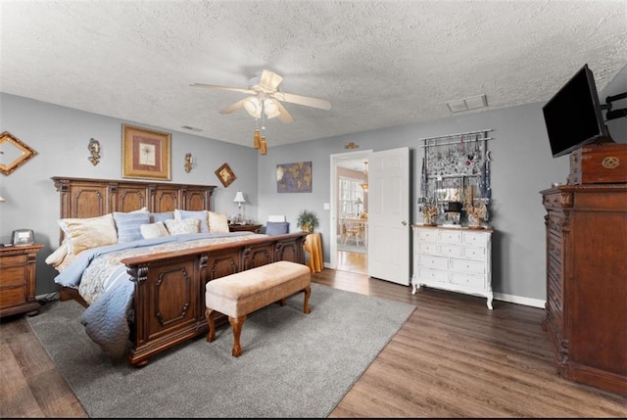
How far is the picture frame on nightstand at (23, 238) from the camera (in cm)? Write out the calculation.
Edges: (11, 237), (34, 237)
Physical size ≈ 27.1 cm
Size in pixels = 34 - 11 = 23 px
Focal length ≈ 260 px
Depth = focal length · physical size / size in pixels = 260 · 27.1 / 23 = 306.3 cm
